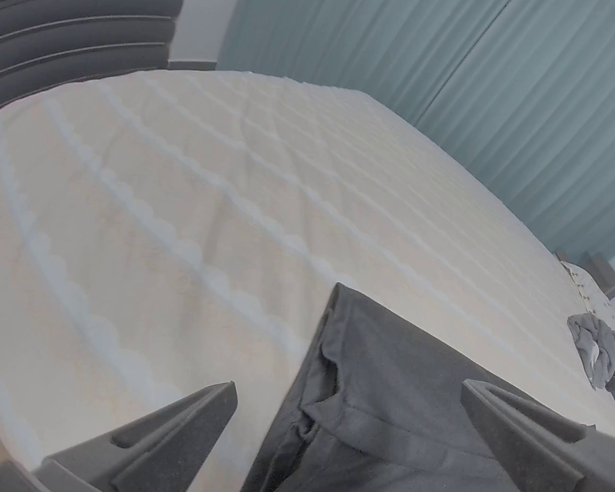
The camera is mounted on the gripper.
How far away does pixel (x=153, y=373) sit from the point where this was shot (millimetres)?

Approximately 110 mm.

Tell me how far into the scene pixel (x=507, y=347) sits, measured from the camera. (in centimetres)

Estimated at 24.6 cm.

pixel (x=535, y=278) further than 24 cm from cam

Yep.

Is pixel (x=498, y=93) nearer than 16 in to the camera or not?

Nope.

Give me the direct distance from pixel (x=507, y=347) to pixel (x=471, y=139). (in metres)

Around 1.421 m, point to point.

